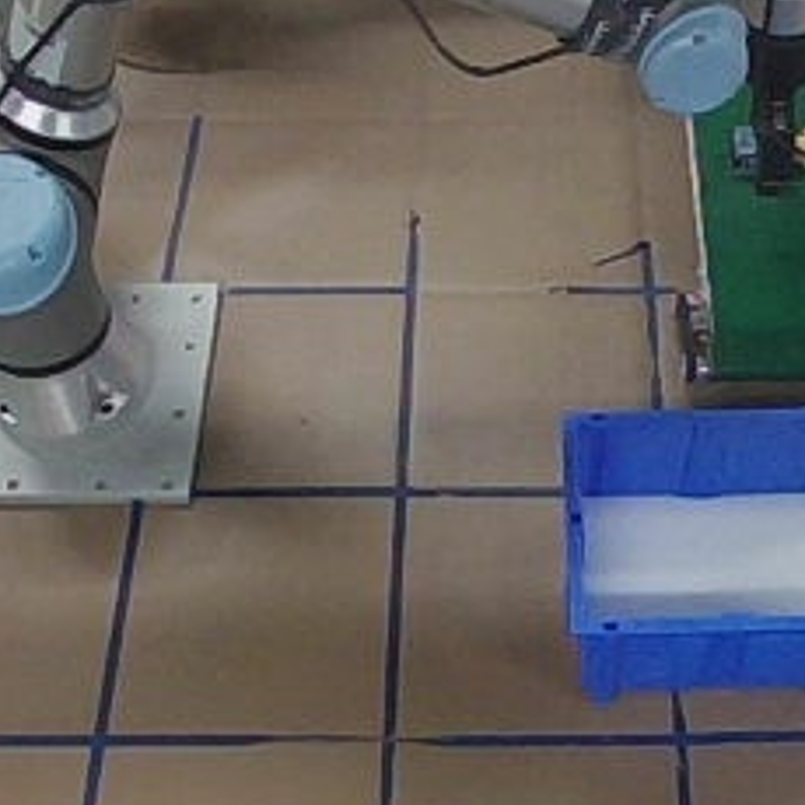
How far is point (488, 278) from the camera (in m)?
1.306
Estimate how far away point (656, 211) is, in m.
1.348
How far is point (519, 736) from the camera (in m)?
1.063
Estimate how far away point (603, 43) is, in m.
0.887
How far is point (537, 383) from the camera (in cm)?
124.2
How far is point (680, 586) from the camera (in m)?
1.093
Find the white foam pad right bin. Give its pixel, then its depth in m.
(649, 554), 1.114 m
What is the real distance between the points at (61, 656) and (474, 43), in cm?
83.5
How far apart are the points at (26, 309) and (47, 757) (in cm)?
36.6
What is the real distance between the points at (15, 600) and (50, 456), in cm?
14.3
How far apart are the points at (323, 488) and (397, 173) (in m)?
0.402
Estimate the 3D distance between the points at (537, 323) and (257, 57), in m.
0.494
